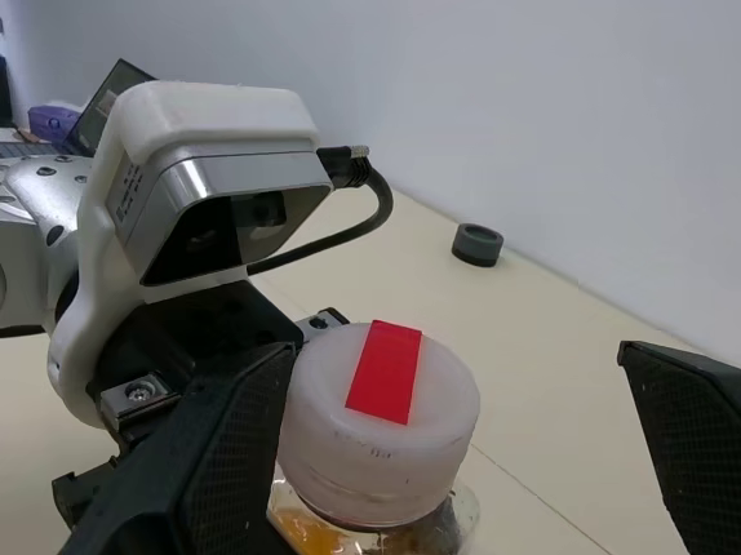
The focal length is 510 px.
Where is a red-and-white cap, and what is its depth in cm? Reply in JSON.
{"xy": [378, 394], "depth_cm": 10.3}
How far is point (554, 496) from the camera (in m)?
0.356
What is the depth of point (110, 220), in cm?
11.6
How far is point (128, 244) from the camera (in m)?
0.116
